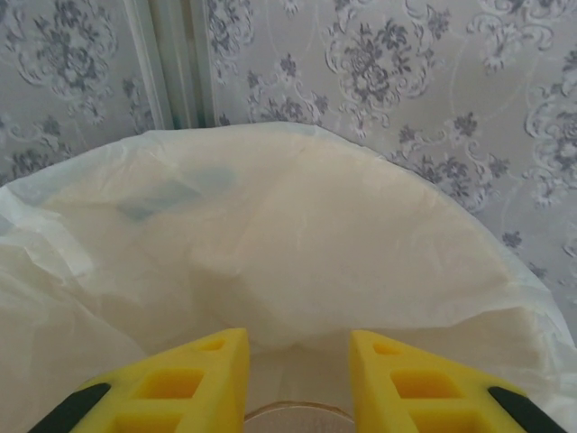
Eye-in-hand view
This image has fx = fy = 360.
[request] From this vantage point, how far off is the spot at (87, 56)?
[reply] ~209 mm
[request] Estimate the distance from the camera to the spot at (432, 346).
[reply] ~171 mm
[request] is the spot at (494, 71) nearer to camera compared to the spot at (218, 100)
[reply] yep
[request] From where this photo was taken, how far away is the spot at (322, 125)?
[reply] ~248 mm
